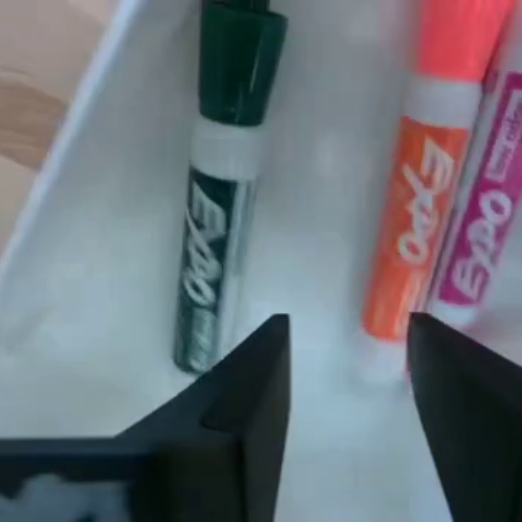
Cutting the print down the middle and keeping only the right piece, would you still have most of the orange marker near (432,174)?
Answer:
Yes.
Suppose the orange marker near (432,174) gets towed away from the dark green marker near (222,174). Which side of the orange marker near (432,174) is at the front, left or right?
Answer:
Right.
